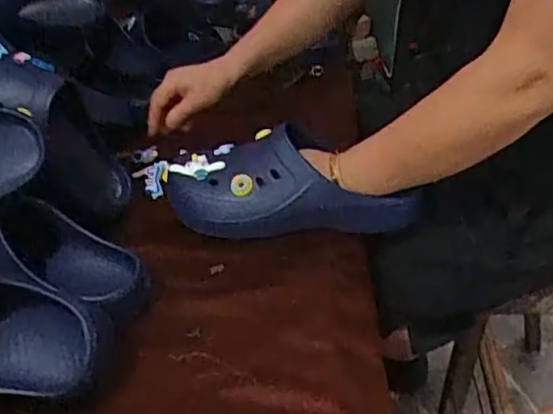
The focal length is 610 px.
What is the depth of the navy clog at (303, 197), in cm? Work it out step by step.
Opposite edges: (169, 203), (420, 192)
Actual span ≈ 27.9 cm
Span in pixels = sqrt((420 - 169)^2 + (203 - 192)^2) = 251 px
Depth = focal length * actual span / span in pixels = 610 * 27.9 / 251 = 67.8 cm
